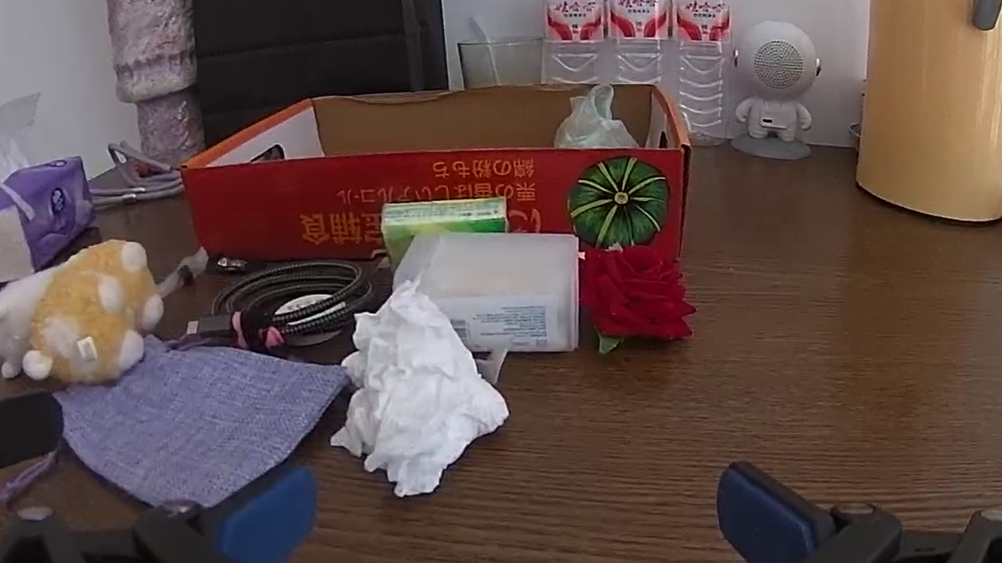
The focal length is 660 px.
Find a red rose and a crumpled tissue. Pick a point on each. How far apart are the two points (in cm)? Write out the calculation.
Red rose: pixel (637, 294), depth: about 29.7 cm
Crumpled tissue: pixel (419, 392), depth: about 24.1 cm
Offset in the image plane: about 9.8 cm
Depth offset = 29.7 - 24.1 = 5.6 cm
Distance = sqrt(offset in the image plane^2 + depth offset^2) = sqrt(9.8^2 + 5.6^2) = 11.3 cm
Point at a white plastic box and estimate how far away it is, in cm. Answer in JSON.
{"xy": [508, 294], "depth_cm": 29.0}
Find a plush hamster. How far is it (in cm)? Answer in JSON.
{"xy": [74, 321], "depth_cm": 26.0}
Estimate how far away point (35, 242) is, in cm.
43.1
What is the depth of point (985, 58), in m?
0.374
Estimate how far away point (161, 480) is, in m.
0.225
